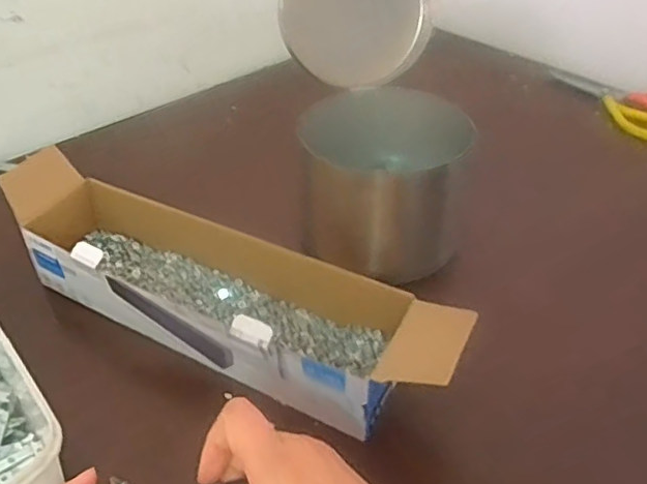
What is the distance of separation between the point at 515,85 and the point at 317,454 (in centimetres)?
67.2

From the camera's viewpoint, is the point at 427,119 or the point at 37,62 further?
the point at 37,62

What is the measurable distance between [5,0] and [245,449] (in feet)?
1.96

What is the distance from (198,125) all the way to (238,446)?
22.62 inches

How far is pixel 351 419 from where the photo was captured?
1.390 ft

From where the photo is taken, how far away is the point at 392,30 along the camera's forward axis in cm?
60.4

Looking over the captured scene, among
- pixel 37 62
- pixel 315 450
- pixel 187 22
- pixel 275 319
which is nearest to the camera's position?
pixel 315 450

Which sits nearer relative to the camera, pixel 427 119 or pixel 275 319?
pixel 275 319

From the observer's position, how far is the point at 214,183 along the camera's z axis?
0.84 meters

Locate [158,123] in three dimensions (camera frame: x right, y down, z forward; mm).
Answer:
(-229, -165, 809)

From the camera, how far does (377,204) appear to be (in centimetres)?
52.9

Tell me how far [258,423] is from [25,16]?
588mm

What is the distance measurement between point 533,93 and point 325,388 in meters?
0.58

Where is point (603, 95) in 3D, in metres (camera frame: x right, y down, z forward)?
(0.361, -0.194, 0.806)

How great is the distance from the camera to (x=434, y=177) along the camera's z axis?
0.53 m

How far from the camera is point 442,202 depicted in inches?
21.20

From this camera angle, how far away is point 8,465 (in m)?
0.39

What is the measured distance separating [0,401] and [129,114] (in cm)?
47.8

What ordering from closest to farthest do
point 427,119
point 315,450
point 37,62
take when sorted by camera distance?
point 315,450
point 427,119
point 37,62

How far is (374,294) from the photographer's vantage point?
1.538 ft

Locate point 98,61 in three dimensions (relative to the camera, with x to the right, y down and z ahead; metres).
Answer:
(-0.292, -0.235, 0.742)

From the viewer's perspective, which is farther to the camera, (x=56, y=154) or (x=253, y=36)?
(x=253, y=36)

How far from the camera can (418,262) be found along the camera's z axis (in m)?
0.57
